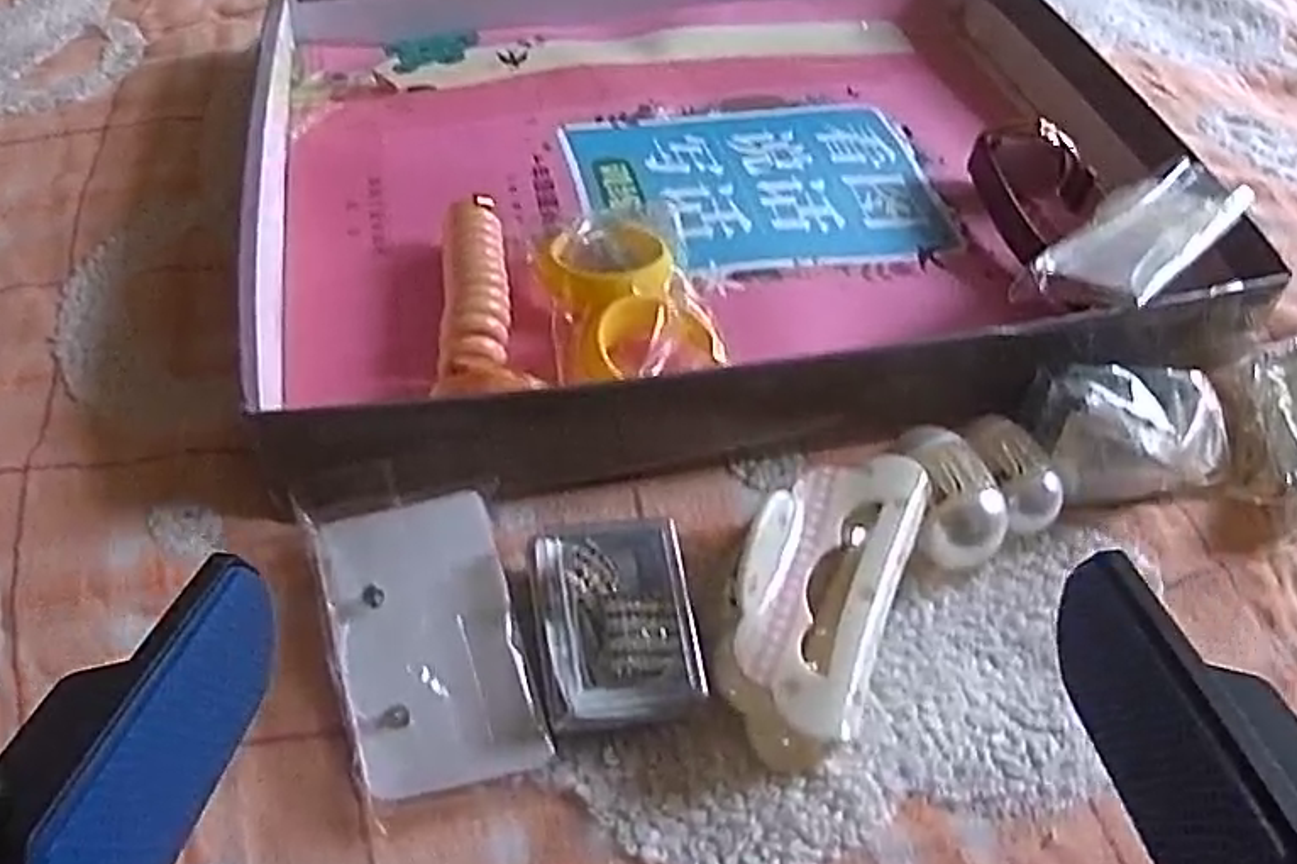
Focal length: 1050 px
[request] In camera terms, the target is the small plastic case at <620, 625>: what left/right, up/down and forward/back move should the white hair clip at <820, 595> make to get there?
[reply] left 4.3 cm, then down 0.4 cm, then back 0.8 cm
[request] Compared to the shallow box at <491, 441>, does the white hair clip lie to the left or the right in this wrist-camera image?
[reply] right
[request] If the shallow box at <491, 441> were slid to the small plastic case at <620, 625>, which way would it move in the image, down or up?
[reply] down
